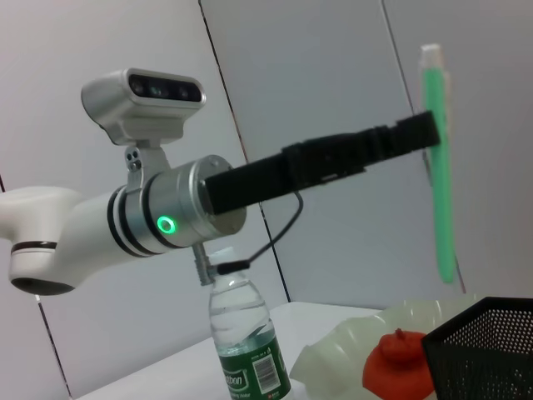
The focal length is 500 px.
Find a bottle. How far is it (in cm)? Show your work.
Position in the image: (243, 331)
Opposite edges: (217, 349), (274, 332)
Span in the image = √((274 - 217)² + (349 - 332)²) = 59 px
Actual span ≈ 5.8 cm
Distance from the camera = focal length × actual span / span in the image = 500 × 5.8 / 59 = 49.2 cm
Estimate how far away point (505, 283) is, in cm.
57.0
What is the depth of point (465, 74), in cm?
54.1
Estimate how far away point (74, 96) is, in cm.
83.3
